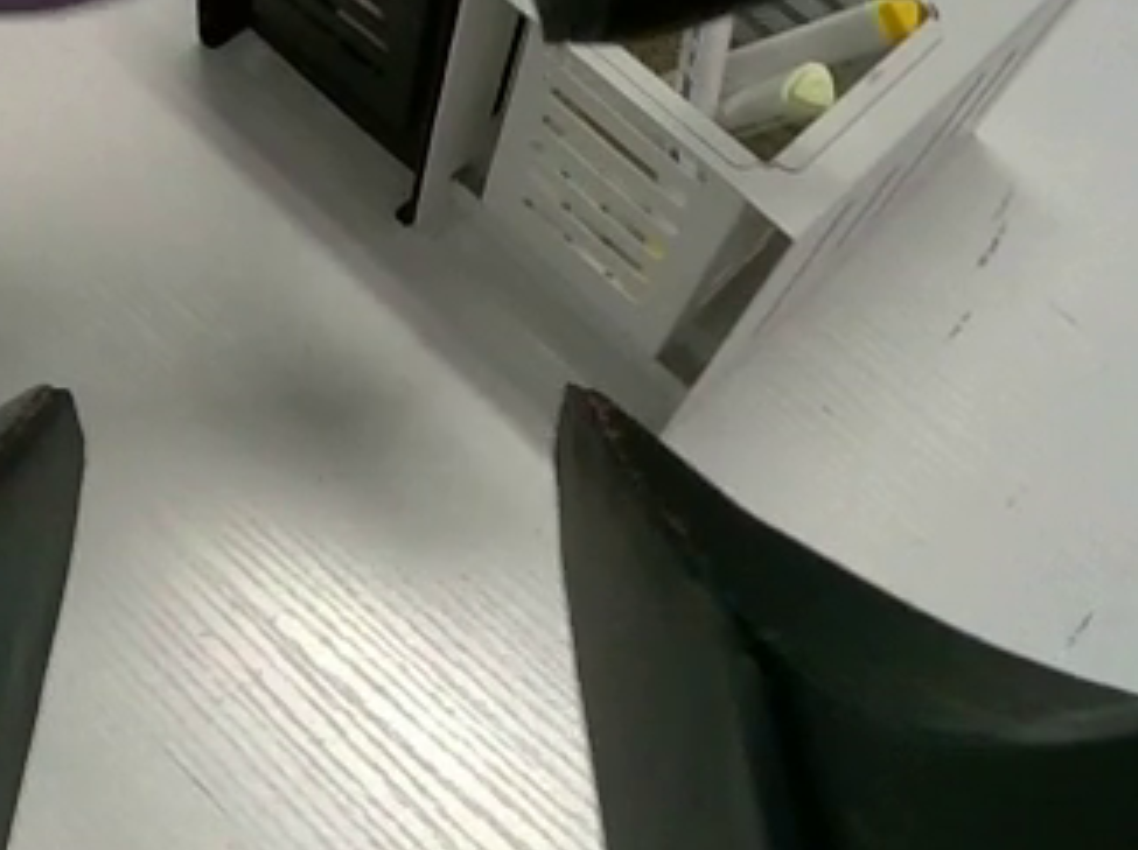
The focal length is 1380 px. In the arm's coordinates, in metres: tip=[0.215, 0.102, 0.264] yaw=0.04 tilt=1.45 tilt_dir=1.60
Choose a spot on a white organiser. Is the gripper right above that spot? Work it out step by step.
White organiser: at (681, 239)
Going straight down, the gripper lands at: (279, 835)
Offset right in the picture: about 0.101 m
Offset up in the picture: about 0.136 m
Picture right, in the arm's axes = (cos(yaw), sin(yaw)) = (cos(0.04), sin(0.04)) = (0.999, 0.040)
Picture up, in the arm's axes = (-sin(yaw), cos(yaw)) = (-0.040, 0.999)
Move = offset right * picture right + offset up * picture up = 0.101 * (0.999, 0.040) + 0.136 * (-0.040, 0.999) = (0.095, 0.140) m
Goal = tip + move = (0.215, 0.102) + (0.095, 0.140) = (0.310, 0.242) m
Distance to move = sqrt(0.095^2 + 0.140^2) = 0.169 m
Lined up (within 0.02 m)? 0.169 >= 0.02, so no
